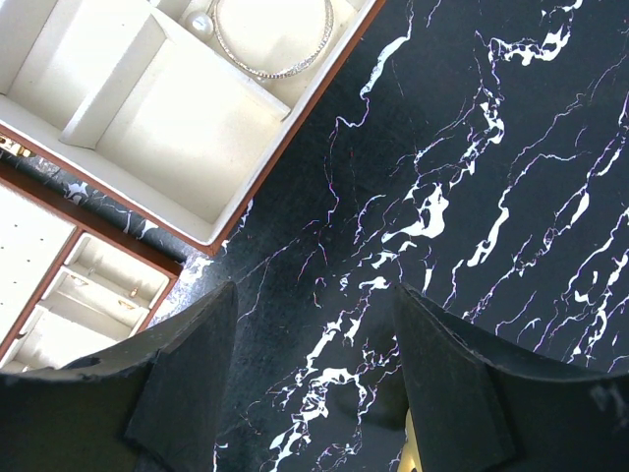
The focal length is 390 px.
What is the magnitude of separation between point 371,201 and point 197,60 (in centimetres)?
14.0

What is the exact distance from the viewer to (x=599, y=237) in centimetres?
31.5

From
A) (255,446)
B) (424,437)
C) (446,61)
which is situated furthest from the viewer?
(255,446)

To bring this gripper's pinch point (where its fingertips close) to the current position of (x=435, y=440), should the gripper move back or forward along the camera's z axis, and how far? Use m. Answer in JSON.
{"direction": "back", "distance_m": 0.055}

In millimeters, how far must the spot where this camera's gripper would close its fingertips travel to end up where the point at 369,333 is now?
156

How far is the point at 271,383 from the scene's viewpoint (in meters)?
0.284

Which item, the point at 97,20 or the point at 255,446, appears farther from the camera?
the point at 255,446

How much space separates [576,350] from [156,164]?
0.371 metres

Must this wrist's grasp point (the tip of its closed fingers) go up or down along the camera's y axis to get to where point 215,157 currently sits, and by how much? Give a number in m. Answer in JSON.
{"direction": "up", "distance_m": 0.070}

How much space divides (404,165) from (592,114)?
0.513 ft

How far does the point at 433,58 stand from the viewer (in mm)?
257

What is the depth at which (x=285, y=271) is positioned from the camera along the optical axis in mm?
268

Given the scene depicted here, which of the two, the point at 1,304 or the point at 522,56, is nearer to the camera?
the point at 1,304

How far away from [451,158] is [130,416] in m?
0.261

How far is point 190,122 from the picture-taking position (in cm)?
23.0

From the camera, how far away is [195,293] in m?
0.258

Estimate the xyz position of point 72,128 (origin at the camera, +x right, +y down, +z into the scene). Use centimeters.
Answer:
(-12.2, -5.5, 18.9)

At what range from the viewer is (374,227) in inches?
10.80

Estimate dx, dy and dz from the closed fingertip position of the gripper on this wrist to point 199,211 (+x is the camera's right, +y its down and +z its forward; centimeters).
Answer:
(-7.3, -3.7, 9.2)

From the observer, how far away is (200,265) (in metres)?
0.255

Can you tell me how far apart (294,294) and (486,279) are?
0.152 m

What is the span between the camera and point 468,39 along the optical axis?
25.9 cm

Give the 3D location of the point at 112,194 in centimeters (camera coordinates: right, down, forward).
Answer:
(-9.7, -2.2, 18.1)

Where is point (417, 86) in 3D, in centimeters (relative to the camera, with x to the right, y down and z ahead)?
(6.7, -10.4, 25.9)

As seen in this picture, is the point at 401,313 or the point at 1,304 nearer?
the point at 401,313

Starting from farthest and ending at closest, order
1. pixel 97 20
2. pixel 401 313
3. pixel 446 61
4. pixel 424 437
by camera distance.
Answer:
pixel 446 61, pixel 97 20, pixel 401 313, pixel 424 437
